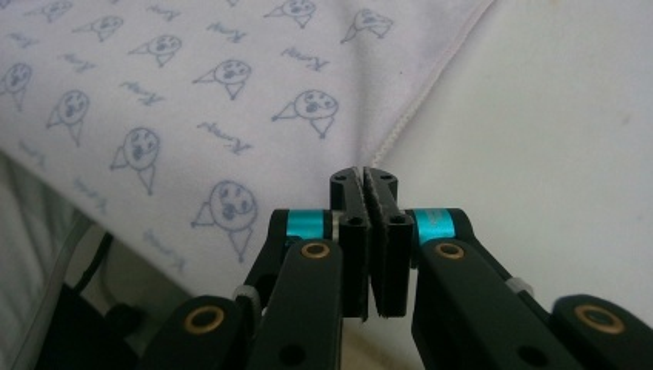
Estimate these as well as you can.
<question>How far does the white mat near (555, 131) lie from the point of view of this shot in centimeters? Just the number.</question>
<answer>13.5</answer>
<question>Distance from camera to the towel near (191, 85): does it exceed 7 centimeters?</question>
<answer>yes</answer>
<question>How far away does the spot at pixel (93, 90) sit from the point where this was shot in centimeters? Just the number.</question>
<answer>17.9</answer>
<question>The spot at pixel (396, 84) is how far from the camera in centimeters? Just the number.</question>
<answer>15.8</answer>
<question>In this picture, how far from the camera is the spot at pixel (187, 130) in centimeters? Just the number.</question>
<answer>15.3</answer>
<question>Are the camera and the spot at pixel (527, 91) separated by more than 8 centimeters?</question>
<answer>yes</answer>
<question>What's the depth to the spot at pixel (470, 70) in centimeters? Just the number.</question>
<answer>15.7</answer>
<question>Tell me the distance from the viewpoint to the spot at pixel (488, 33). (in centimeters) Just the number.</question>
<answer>16.9</answer>
